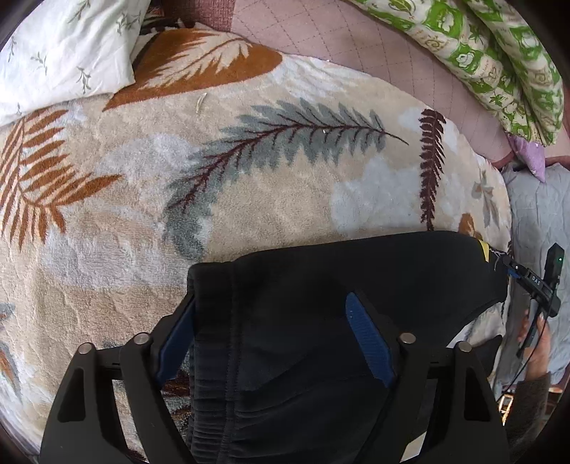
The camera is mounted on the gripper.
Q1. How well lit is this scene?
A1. Evenly lit and fairly bright

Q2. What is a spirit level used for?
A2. Checking if a surface is level

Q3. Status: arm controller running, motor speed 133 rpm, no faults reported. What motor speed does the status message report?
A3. 133 rpm

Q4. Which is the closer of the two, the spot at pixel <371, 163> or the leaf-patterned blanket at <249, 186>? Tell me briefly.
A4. The leaf-patterned blanket at <249, 186>, by the look of it.

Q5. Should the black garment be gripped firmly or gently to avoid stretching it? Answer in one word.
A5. Gently

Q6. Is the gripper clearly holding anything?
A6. No, its fingers are apart over the black cloth and are not clearly holding anything.

